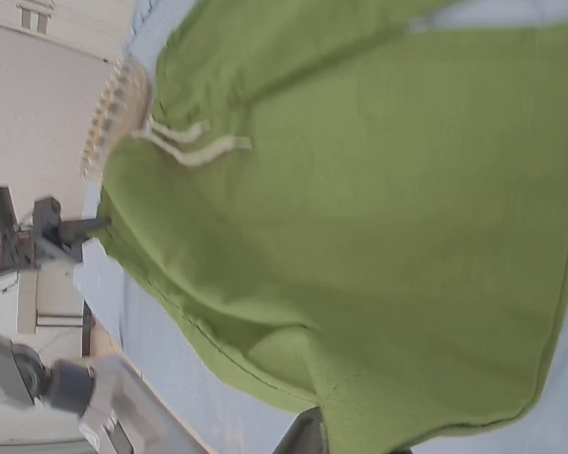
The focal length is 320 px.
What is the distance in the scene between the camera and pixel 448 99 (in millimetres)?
140

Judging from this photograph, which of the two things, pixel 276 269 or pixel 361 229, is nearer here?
pixel 361 229

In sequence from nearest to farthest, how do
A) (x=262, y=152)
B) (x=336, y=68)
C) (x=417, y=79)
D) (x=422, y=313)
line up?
(x=422, y=313) < (x=417, y=79) < (x=336, y=68) < (x=262, y=152)

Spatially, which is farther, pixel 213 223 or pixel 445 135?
pixel 213 223

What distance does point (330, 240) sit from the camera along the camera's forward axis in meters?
0.186

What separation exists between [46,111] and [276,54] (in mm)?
2731

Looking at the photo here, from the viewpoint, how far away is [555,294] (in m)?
0.093

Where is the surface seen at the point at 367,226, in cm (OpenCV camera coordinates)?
(4.4, -0.1, 16.8)

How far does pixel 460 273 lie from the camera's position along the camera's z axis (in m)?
0.124

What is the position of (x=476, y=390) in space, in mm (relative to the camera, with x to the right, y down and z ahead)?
(73, 64, 101)

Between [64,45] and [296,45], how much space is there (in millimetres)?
2705

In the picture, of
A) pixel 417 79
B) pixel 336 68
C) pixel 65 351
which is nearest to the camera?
pixel 417 79

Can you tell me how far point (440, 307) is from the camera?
127mm

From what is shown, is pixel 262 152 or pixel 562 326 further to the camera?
pixel 262 152

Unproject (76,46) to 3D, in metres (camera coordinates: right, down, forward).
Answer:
(-1.549, -1.317, 2.013)

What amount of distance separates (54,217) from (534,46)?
520 mm

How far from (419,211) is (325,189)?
0.065 metres

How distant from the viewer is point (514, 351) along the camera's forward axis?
10.0 cm

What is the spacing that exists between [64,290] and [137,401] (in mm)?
3357

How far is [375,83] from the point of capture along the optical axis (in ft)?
0.580

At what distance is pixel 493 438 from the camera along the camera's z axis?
97mm

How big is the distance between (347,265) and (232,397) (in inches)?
6.09

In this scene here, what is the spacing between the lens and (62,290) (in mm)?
2983
